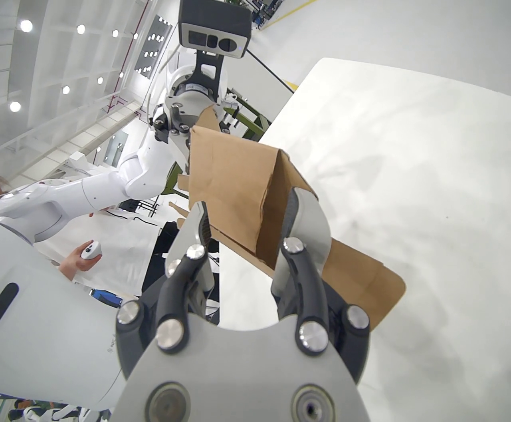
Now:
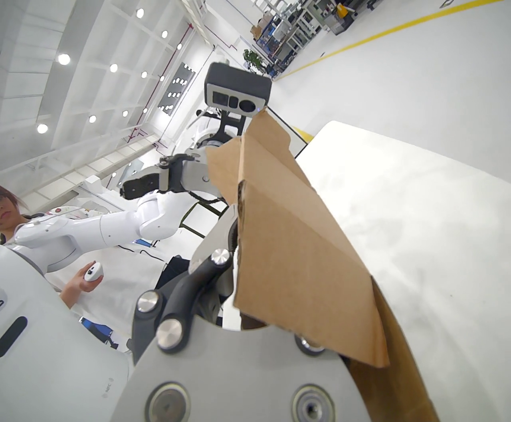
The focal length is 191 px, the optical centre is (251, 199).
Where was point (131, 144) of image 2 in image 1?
[111, 114]
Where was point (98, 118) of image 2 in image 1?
[71, 88]
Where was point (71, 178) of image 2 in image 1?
[54, 156]
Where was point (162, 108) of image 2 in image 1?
[139, 71]
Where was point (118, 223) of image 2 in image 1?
[100, 185]
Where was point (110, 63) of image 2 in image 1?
[77, 24]
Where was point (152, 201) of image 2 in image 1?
[133, 159]
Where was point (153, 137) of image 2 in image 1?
[134, 105]
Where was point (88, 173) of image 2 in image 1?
[71, 150]
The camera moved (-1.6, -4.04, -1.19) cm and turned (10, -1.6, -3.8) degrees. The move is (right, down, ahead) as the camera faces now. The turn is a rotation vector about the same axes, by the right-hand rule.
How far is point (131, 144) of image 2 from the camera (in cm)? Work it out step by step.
Same point in image 1: (111, 114)
Lens distortion: too large to triangulate
Depth ~ 611.3 cm
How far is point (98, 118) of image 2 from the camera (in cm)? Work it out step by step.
Same point in image 1: (71, 88)
Lens distortion: too large to triangulate
Depth ~ 488.4 cm
